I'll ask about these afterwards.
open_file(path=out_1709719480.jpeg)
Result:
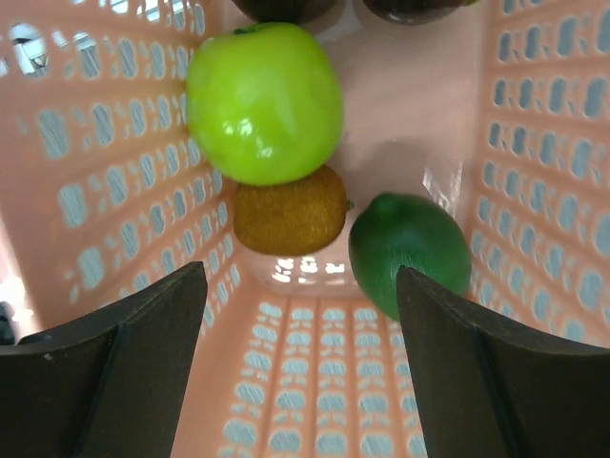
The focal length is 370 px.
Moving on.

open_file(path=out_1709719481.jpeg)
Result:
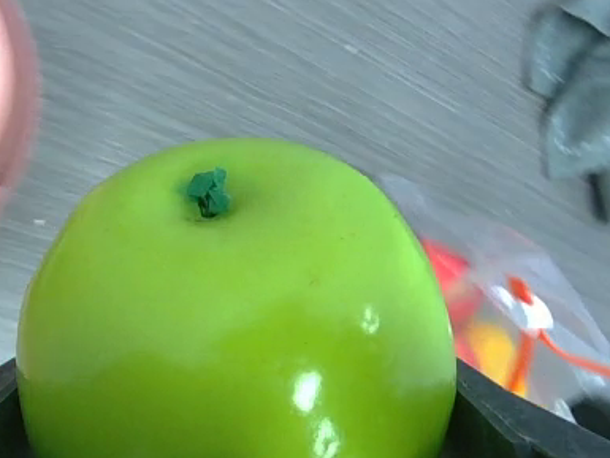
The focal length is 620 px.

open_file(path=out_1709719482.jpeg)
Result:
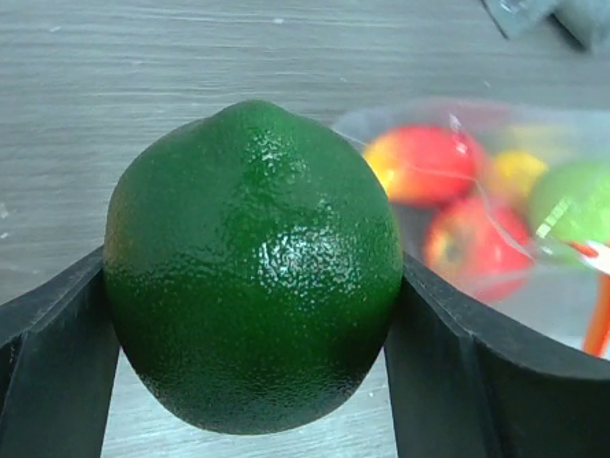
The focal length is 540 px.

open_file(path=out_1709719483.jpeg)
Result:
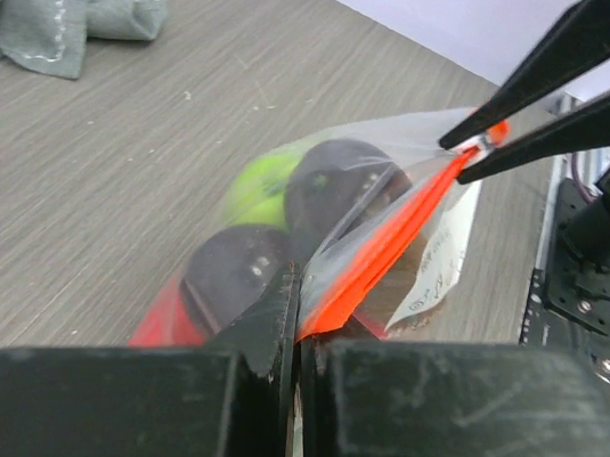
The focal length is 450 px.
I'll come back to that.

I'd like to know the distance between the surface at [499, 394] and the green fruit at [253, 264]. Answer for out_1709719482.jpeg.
47 mm
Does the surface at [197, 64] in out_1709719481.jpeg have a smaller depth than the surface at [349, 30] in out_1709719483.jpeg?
yes
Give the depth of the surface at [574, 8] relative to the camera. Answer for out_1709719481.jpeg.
596 mm
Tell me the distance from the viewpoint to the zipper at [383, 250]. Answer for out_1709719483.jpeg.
125 mm
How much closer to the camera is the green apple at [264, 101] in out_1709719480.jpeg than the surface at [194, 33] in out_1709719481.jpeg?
258 mm
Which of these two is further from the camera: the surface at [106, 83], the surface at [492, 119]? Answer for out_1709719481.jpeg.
the surface at [492, 119]
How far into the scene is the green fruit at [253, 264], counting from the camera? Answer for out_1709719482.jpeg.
100 mm
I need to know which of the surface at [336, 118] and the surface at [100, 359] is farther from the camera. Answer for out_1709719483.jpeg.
the surface at [336, 118]
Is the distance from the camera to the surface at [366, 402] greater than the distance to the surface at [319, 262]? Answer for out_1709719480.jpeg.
no
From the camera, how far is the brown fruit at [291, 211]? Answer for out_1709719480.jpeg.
206 mm
